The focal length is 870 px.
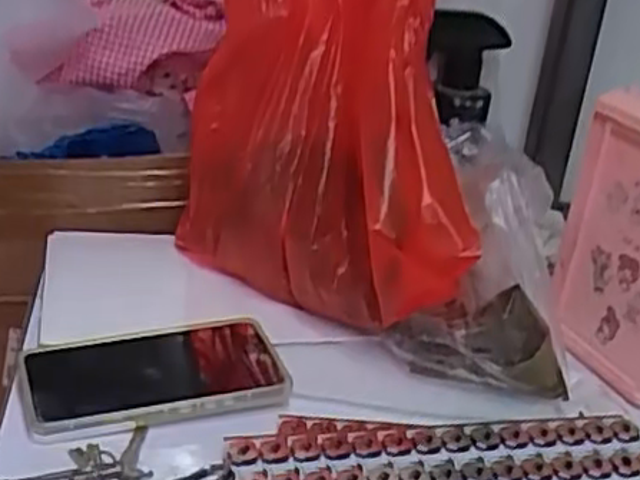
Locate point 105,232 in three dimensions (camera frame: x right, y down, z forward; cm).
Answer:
(-19.0, -0.7, 76.2)

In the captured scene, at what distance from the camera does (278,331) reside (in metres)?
0.612

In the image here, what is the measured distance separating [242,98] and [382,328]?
0.607ft

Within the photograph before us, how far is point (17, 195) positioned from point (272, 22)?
28.9 cm

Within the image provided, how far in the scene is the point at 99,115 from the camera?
811 mm

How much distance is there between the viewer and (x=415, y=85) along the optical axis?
590mm

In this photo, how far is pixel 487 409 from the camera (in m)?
0.551

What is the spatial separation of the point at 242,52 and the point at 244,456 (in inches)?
10.39

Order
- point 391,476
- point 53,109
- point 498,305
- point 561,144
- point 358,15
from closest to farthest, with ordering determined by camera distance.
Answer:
point 391,476 → point 498,305 → point 358,15 → point 561,144 → point 53,109

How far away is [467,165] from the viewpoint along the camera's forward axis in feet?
2.414

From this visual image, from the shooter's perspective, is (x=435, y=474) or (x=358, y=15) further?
(x=358, y=15)

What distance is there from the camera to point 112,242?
757mm

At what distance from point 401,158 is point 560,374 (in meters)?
0.170

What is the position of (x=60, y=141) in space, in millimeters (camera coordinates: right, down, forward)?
(-231, -88, 771)

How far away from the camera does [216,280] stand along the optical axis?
26.90 inches

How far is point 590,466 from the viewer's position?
505mm

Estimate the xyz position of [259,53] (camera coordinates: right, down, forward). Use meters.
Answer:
(-0.041, -0.120, 0.588)

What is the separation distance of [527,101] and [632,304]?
0.717ft

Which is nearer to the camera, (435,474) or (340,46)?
(435,474)

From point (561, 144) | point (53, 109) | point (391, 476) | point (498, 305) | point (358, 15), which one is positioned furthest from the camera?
point (53, 109)

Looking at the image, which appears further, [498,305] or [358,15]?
[358,15]

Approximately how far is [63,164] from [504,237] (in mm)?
381

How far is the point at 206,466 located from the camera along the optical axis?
1.563ft
